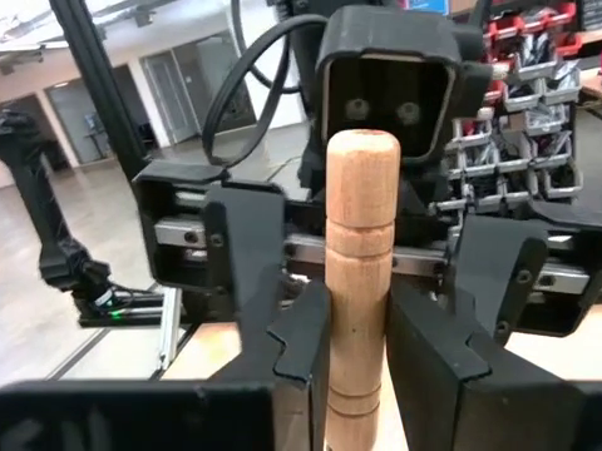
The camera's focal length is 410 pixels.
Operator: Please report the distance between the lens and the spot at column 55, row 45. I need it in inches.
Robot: About 174.2 inches from the camera.
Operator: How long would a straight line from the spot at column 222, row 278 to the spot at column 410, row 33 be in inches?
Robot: I get 4.4 inches.
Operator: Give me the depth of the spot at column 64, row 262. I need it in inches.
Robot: Maybe 28.4 inches.
